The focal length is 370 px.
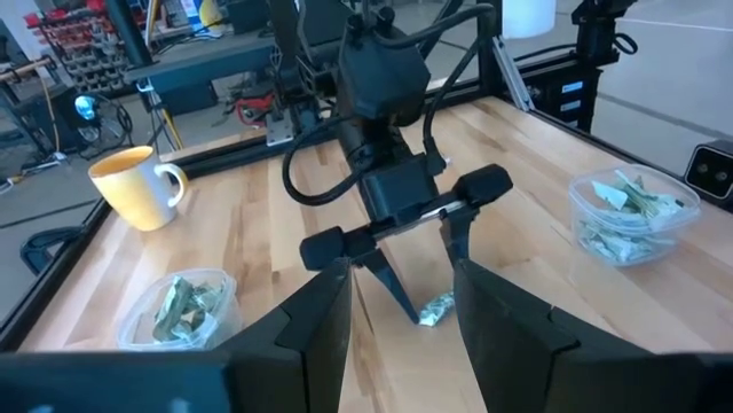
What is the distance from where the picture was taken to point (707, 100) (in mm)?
2207

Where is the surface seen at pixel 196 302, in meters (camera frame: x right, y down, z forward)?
(-0.145, 0.077, 0.309)

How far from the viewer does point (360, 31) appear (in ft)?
0.868

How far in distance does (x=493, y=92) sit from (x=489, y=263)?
1.530 ft

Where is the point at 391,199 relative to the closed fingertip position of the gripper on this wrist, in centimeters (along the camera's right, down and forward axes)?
(0.6, -2.7, 16.8)

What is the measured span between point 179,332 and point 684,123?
2758mm

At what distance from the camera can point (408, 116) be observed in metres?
0.284

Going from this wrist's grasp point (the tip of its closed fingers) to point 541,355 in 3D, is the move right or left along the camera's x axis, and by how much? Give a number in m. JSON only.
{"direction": "right", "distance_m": 0.018}

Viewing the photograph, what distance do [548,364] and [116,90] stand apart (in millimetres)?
4416

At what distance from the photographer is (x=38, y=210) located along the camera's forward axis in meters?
2.841

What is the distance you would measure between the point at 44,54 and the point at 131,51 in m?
3.603

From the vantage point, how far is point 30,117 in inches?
132.59

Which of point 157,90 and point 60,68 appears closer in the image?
point 157,90

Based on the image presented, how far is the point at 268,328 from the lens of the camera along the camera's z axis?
65mm

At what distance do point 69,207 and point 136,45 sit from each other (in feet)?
8.679

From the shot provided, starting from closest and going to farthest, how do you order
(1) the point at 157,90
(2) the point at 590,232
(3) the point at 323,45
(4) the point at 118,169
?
(3) the point at 323,45, (2) the point at 590,232, (4) the point at 118,169, (1) the point at 157,90

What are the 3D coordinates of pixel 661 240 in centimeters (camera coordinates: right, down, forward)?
(24.9, 2.6, 31.3)

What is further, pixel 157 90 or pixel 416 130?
pixel 157 90

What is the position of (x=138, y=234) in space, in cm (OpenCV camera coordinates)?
(-33.8, 3.5, 53.6)

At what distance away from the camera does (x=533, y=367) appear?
64 mm

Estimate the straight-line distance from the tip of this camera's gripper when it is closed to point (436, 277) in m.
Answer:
0.262

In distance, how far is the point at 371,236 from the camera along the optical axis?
317 millimetres

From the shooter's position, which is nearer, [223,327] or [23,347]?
[223,327]

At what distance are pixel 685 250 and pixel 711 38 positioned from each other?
325.6 centimetres

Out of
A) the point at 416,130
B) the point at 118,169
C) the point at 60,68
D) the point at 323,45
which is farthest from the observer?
the point at 60,68

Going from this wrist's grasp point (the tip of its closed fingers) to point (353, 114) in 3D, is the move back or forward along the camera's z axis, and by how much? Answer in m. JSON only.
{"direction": "forward", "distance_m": 0.162}

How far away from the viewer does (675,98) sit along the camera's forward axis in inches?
91.23
